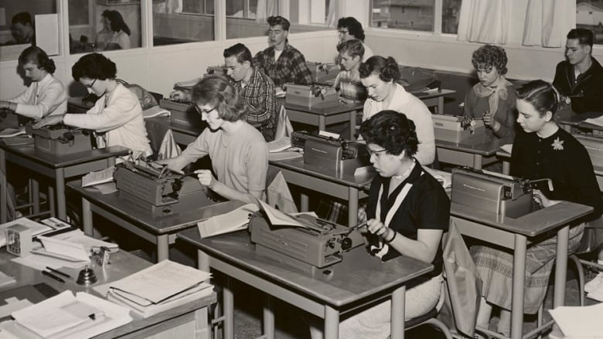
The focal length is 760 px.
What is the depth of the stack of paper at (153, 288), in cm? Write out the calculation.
Endpoints: (118, 303), (205, 271)
Physical span ≈ 32.8 cm
Span in the image = √((205 − 118)² + (303 − 271)²) = 93 px
Depth = focal length × physical span / span in the image = 760 × 32.8 / 93 = 268.0 cm
